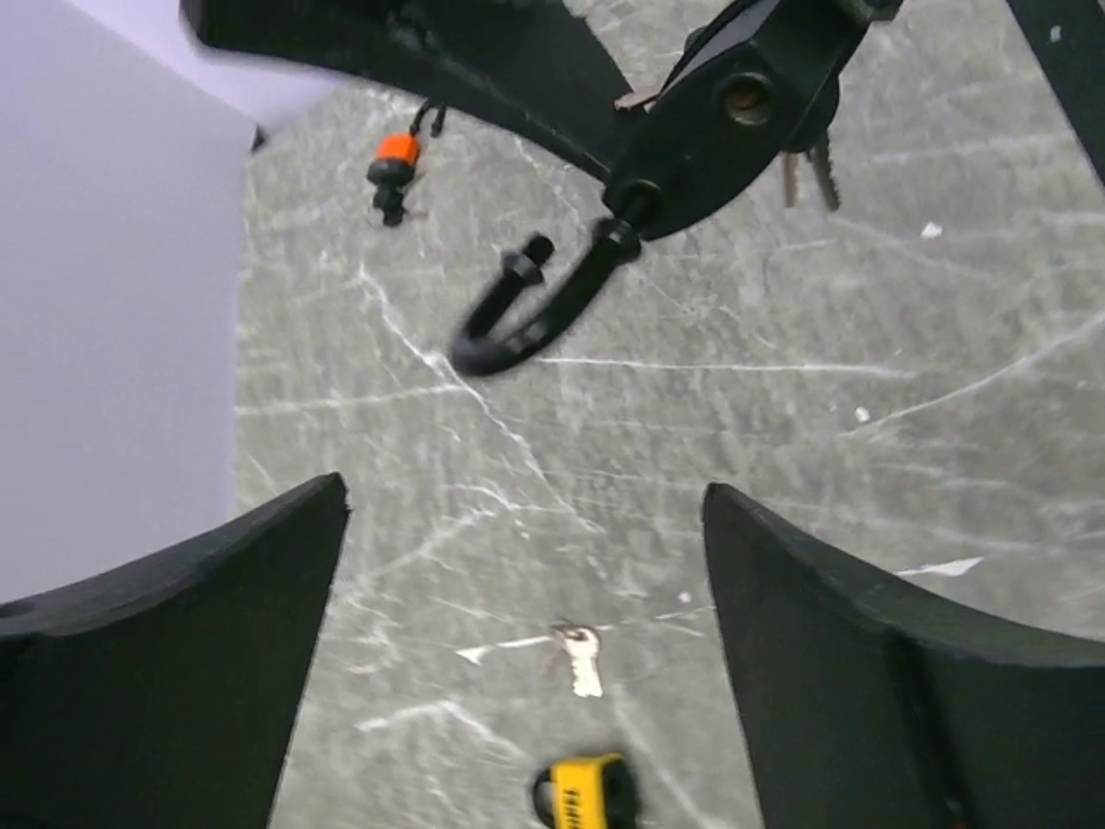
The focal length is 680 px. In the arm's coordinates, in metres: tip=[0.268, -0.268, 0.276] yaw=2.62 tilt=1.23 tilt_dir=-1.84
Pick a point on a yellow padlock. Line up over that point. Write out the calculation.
Yellow padlock: pixel (584, 791)
Going straight down, the gripper lands at: (828, 565)
Error right in the image ≈ -0.131 m
Error up in the image ≈ -0.121 m
Image right, in the arm's axes = (cos(yaw), sin(yaw)) = (cos(2.62), sin(2.62)) = (-0.867, 0.498)
Image up, in the arm's axes = (-sin(yaw), cos(yaw)) = (-0.498, -0.867)
Move = error right × image right + error up × image up = -0.131 × (-0.867, 0.498) + (-0.121) × (-0.498, -0.867) = (0.174, 0.040) m
Goal = tip + move = (0.268, -0.268) + (0.174, 0.040) = (0.442, -0.228) m
Distance to move = √(0.174² + 0.040²) = 0.179 m
Lined up already (within 0.02 m)? 0.179 ≥ 0.02, so no
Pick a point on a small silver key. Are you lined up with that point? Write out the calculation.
Small silver key: pixel (584, 660)
Going straight down, the gripper lands at: (828, 565)
Error right in the image ≈ -0.149 m
Error up in the image ≈ -0.054 m
Image right, in the arm's axes = (cos(yaw), sin(yaw)) = (cos(2.62), sin(2.62)) = (-0.867, 0.498)
Image up, in the arm's axes = (-sin(yaw), cos(yaw)) = (-0.498, -0.867)
Move = error right × image right + error up × image up = -0.149 × (-0.867, 0.498) + (-0.054) × (-0.498, -0.867) = (0.156, -0.027) m
Goal = tip + move = (0.268, -0.268) + (0.156, -0.027) = (0.424, -0.295) m
Distance to move = √(0.156² + (-0.027)²) = 0.158 m
Lined up (within 0.02 m)? 0.158 ≥ 0.02, so no
